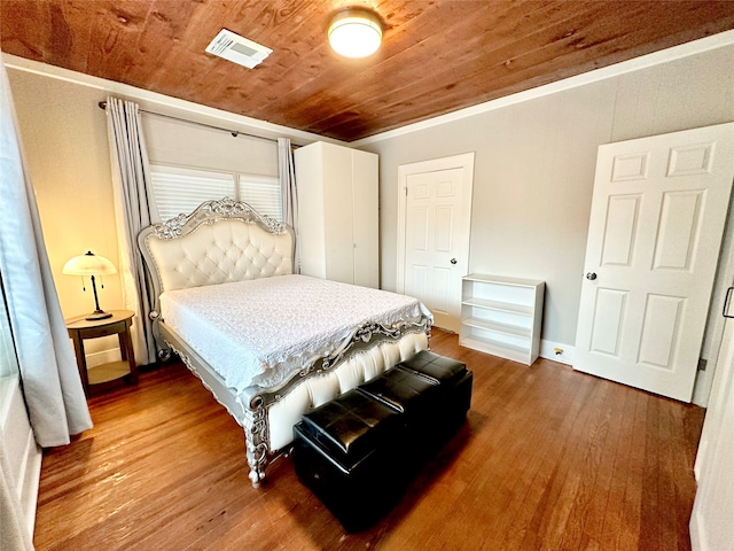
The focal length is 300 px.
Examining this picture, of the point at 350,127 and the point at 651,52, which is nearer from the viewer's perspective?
the point at 651,52

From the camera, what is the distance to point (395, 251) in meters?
4.43

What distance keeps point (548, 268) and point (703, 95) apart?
159 centimetres

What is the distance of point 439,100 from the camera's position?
3.10 meters

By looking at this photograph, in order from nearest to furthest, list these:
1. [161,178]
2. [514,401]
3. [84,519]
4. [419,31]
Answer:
[84,519], [419,31], [514,401], [161,178]

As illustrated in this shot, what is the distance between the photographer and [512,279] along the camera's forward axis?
126 inches

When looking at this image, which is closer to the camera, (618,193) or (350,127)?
(618,193)

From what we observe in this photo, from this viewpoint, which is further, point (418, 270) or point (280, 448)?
point (418, 270)

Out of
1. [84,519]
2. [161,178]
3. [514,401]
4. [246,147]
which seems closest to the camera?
[84,519]

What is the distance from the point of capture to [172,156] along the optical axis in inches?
120

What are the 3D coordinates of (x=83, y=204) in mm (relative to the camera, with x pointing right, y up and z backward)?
(-2451, 609, -2607)

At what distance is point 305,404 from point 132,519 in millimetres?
927

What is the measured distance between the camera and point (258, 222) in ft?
12.0

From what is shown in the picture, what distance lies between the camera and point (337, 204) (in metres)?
3.88

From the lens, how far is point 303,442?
5.02 feet

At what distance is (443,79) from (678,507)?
10.5 ft

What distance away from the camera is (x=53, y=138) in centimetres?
244

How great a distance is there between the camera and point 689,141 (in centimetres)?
216

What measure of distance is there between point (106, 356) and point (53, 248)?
1.05 metres

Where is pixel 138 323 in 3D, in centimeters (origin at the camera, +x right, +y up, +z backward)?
(-213, -44, -281)

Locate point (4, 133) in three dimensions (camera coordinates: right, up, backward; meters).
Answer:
(-1.81, 0.71, -1.51)

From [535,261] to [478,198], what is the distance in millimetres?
922

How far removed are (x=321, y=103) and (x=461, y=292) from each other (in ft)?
8.44
